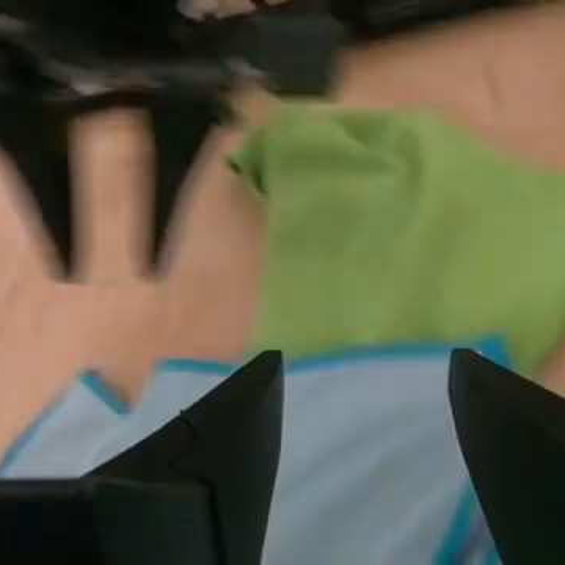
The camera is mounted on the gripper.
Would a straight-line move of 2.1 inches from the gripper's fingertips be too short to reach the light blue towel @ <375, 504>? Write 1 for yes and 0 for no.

1

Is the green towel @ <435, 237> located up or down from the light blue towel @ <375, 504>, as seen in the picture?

up

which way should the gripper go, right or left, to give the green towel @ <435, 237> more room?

left

